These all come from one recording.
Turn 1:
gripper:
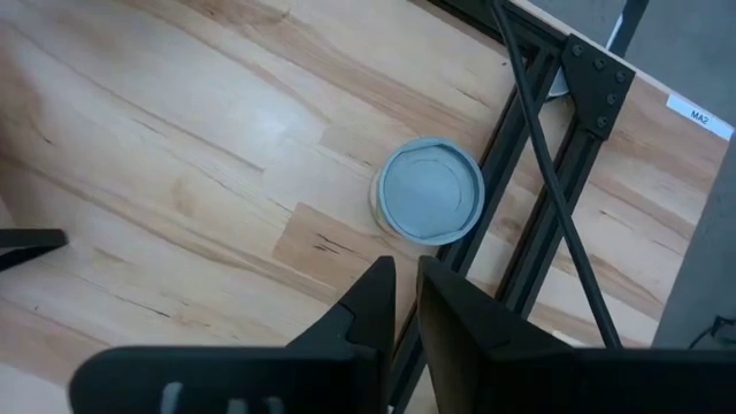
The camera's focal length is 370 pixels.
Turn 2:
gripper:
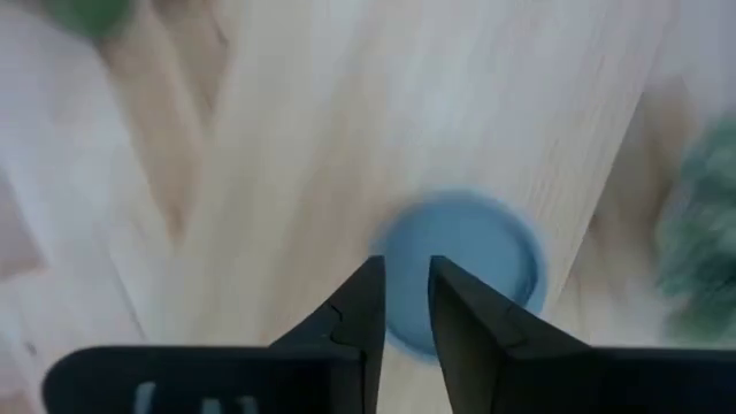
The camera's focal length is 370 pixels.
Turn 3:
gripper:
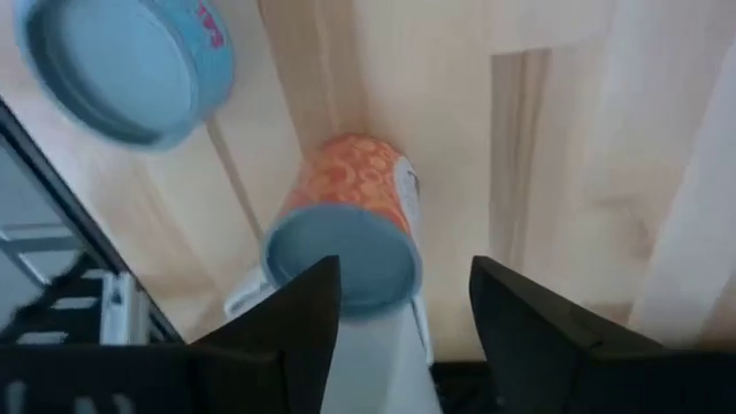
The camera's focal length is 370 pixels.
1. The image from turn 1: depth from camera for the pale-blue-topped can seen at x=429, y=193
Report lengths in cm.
Approximately 22.6 cm.
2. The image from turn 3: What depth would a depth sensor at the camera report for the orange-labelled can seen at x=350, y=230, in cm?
The depth is 14.1 cm.
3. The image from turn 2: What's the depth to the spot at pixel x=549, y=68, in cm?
Looks like 18.4 cm.
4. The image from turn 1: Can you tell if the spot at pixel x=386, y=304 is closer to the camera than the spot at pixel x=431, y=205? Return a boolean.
true
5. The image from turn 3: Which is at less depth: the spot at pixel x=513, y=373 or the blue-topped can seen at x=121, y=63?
The closer one is the spot at pixel x=513, y=373.
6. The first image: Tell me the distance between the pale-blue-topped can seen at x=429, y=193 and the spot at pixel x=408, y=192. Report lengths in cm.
Best guess: 1.3 cm.
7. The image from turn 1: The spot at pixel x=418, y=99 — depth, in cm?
28.1 cm, roughly.
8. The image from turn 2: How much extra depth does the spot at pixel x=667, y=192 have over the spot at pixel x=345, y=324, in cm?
By about 16.4 cm.
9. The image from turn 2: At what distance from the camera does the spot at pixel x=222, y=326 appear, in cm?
Estimated at 20.0 cm.
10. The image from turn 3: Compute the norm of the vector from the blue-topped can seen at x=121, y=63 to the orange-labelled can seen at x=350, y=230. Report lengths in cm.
That's roughly 11.0 cm.
